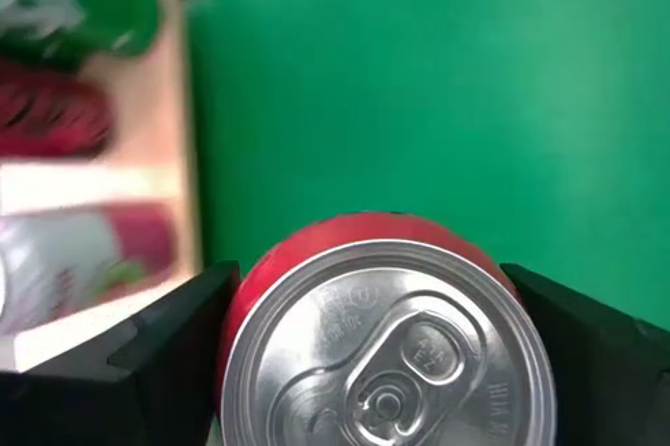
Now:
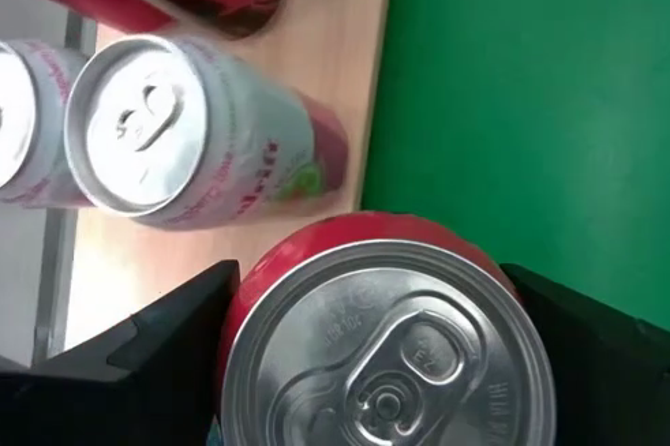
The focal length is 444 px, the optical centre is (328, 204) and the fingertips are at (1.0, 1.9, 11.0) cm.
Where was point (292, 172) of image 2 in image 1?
[100, 275]
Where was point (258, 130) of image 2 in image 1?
[47, 266]
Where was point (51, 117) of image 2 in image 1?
out of view
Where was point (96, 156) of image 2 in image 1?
out of view
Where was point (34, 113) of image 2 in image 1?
out of view
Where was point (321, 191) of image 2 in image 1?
[146, 274]
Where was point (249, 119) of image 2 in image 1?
[37, 263]
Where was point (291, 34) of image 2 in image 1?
[128, 147]
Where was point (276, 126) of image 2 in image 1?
[68, 255]
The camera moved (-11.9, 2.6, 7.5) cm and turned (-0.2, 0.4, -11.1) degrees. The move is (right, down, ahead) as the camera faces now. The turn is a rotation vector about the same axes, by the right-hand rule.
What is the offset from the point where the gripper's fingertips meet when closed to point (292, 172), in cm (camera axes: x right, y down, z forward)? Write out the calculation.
Match in image 1: (100, 275)
Lens distortion: small
Corrected for the turn = (100, 275) rotated by (0.2, -0.4, 11.1) degrees = (87, 228)
Disparity in x = 87 - 292 = -205 px
Pixels from centre = 87 - 328 = -241 px
Depth = (focal length * move right - pixels from centre * move ahead) / disparity = (444 * (-11.9) - (-241) * 7.5) / (-205) = (-5283.6 - (-1807.5)) / (-205) = -3476.1 / (-205) = 17.0 cm
Right of the camera = (x - centre x) * depth / focal length = (292 - 328) * 17.0 / 444 = -1.4 cm
Down from the camera = (y - centre y) * depth / focal length = (172 - 204) * 17.0 / 444 = -1.2 cm
Offset = (right, down, depth) - fingertips = (-1.4, -1.2, 17.0) - (1.0, 1.9, 11.0) = (-2.4, -3.1, 6.0) cm
Between the fingers? no
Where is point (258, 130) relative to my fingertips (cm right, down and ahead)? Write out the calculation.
Match in image 1: (47, 266)
Lens distortion: small
Corrected for the turn = (47, 266) rotated by (0.2, -0.4, 11.1) degrees = (36, 209)
Disparity in x = 36 - 258 = -222 px
Pixels from centre = 36 - 328 = -292 px
Depth = (focal length * move right - pixels from centre * move ahead) / disparity = (444 * (-11.9) - (-292) * 7.5) / (-222) = (-5283.6 - (-2190)) / (-222) = -3093.6 / (-222) = 13.9 cm
Right of the camera = (x - centre x) * depth / focal length = (258 - 328) * 13.9 / 444 = -2.2 cm
Down from the camera = (y - centre y) * depth / focal length = (130 - 204) * 13.9 / 444 = -2.3 cm
Offset = (right, down, depth) - fingertips = (-2.2, -2.3, 13.9) - (1.0, 1.9, 11.0) = (-3.2, -4.2, 2.9) cm
Between the fingers? no
